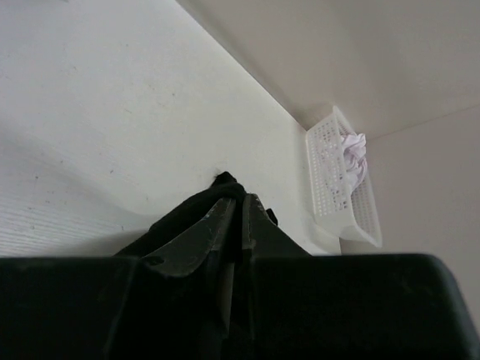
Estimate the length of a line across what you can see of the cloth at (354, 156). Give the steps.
Physical span ~ 15.5 cm
Endpoints: (353, 134), (357, 185)
Span in the image = sqrt((357 - 353)**2 + (185 - 134)**2) = 51 px
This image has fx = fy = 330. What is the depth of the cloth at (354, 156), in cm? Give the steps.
Depth = focal length * physical span / span in the image = 330 * 15.5 / 51 = 100.3 cm
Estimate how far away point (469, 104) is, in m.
0.869
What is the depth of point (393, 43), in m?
0.694
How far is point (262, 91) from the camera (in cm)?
75.2
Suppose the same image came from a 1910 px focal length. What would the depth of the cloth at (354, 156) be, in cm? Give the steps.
Depth = focal length * physical span / span in the image = 1910 * 15.5 / 51 = 580.5 cm
